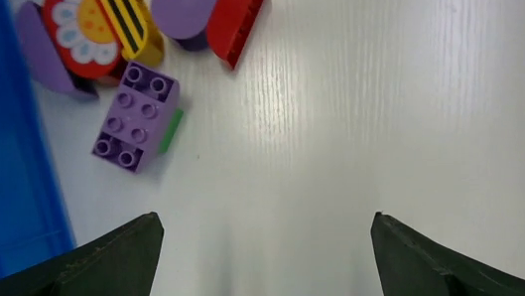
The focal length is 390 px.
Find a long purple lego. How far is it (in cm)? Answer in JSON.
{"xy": [138, 119], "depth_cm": 23.5}
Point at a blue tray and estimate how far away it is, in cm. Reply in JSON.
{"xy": [15, 225], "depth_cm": 22.7}
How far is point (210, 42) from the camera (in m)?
0.238
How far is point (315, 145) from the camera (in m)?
0.268
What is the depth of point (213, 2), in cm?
23.7
